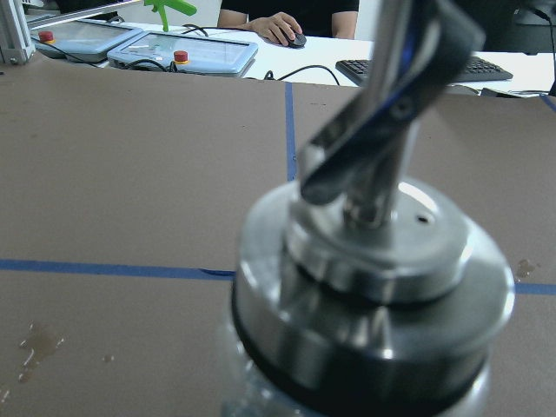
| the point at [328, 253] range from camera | 11.8 cm |
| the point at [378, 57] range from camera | 8.9 cm |
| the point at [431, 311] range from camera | 11.7 cm |
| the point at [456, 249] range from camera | 12.0 cm |
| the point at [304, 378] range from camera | 11.8 cm |
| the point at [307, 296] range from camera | 11.8 cm |
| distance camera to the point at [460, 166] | 44.7 cm |
